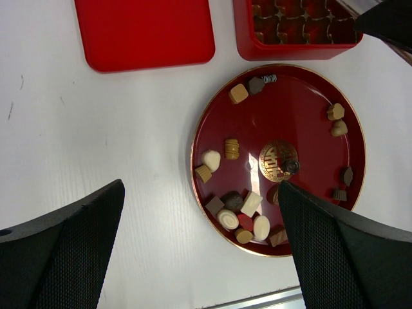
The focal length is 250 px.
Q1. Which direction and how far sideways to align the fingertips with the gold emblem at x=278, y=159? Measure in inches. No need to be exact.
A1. 5 right

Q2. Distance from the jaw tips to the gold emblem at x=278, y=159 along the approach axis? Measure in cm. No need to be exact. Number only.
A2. 18

